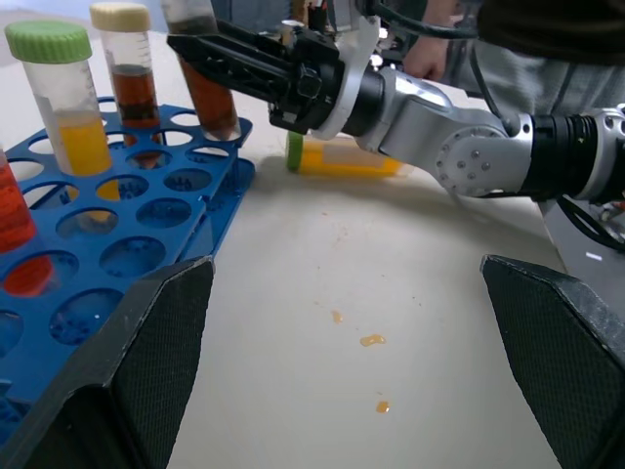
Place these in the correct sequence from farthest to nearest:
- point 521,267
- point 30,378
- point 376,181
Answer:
1. point 376,181
2. point 30,378
3. point 521,267

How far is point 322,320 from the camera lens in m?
0.214

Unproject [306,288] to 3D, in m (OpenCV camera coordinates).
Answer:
(-0.004, 0.032, 0.231)

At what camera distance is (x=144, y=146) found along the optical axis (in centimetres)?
25.9

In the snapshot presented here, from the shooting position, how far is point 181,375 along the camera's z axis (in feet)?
0.254

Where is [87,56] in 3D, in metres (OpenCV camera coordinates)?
(-0.114, -0.091, 0.194)

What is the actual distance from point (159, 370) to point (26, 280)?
142 mm

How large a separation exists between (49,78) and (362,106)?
0.186 meters

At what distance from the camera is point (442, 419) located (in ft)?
0.578

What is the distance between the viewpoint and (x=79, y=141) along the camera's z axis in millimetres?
212

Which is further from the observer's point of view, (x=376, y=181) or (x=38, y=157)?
(x=376, y=181)

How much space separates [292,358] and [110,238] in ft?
0.346

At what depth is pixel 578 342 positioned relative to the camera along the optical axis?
65 millimetres

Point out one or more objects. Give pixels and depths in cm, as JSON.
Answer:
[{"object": "cream-capped brown tube", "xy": [122, 59], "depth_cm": 25.0}]

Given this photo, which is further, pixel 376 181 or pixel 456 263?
pixel 376 181

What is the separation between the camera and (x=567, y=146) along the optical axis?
0.268 m

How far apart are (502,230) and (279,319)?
0.655 ft

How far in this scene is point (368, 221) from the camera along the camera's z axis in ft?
0.964
